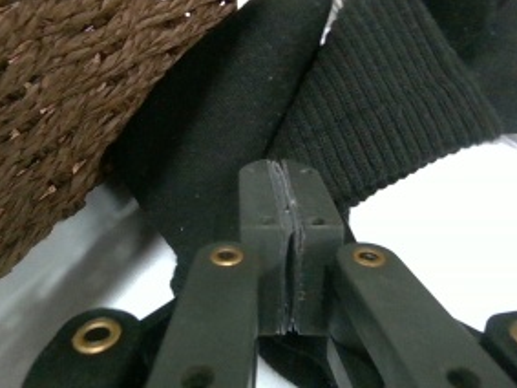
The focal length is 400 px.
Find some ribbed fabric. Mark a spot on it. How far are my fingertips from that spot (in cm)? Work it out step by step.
Where the fingertips would meet: at (274, 191), depth ≈ 11.2 cm
Ribbed fabric: at (391, 108), depth ≈ 10.3 cm
Forward = object depth − fingertip depth = 10.3 − 11.2 = -0.9 cm
Right of the fingertips ≈ 3.0 cm
Down from the fingertips ≈ -2.2 cm
Distance = √(forward² + right² + down²) = √((-0.9)² + 3.0² + (-2.2)²) = 3.8 cm
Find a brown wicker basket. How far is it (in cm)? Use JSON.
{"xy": [19, 43], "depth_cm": 7.7}
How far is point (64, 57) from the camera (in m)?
0.091
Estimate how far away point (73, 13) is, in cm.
8.3
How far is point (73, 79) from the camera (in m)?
0.098
